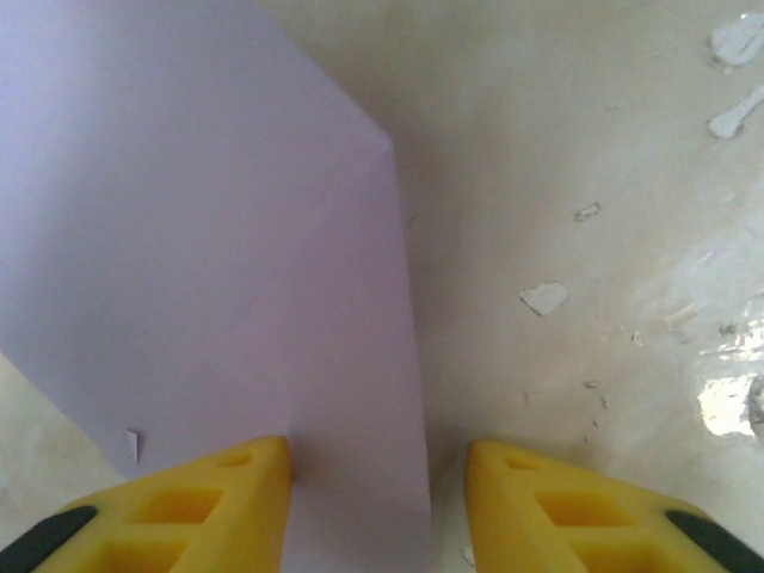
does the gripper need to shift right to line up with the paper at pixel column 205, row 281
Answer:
no
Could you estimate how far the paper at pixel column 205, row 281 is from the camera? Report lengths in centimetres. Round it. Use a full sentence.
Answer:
The distance between the lens and the paper at pixel column 205, row 281 is 11 cm.
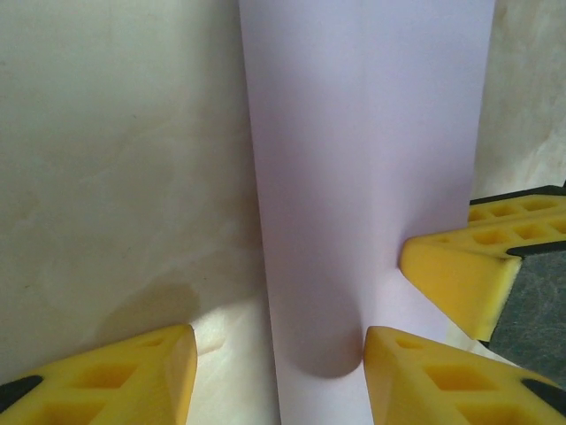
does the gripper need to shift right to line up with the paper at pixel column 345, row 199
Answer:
yes
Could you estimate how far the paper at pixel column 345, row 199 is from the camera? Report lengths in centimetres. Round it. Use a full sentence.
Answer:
The distance between the lens and the paper at pixel column 345, row 199 is 9 cm.
